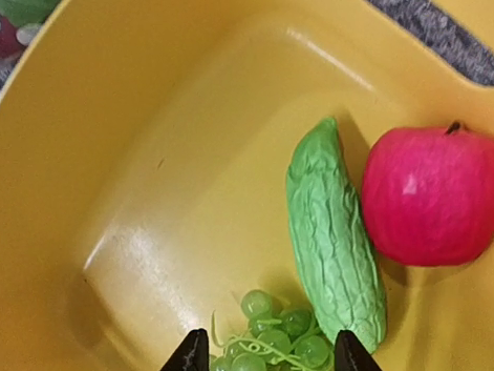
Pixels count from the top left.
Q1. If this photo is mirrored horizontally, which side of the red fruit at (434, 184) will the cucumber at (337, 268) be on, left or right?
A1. right

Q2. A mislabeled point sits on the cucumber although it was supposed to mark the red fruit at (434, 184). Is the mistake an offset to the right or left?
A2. left

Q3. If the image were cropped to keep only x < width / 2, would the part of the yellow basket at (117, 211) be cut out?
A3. no

